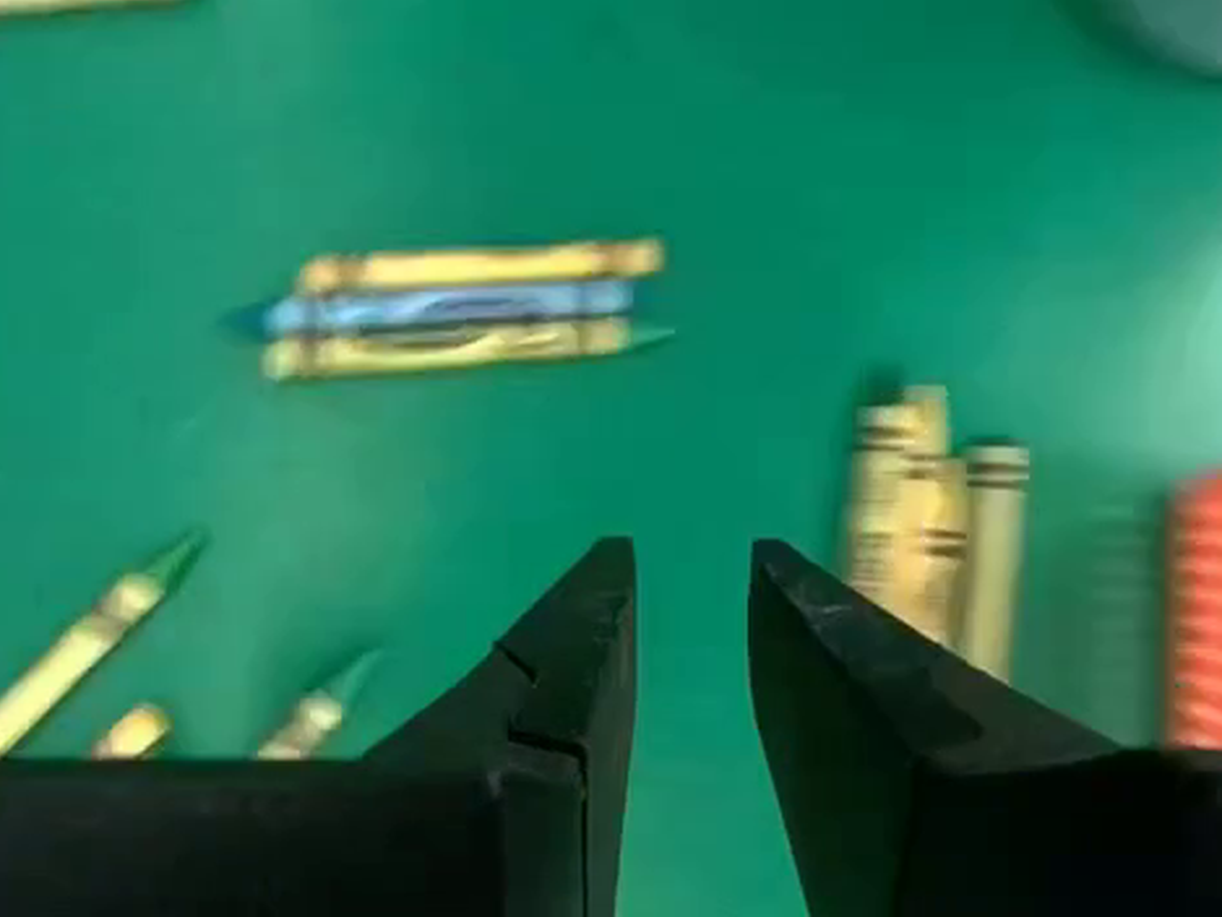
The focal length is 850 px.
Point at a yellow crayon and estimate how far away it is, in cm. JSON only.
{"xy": [577, 261], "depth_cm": 20.1}
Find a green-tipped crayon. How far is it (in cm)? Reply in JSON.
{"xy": [316, 712], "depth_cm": 18.0}
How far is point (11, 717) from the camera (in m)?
0.17
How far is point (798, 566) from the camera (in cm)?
9.8
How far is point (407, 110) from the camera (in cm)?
20.5
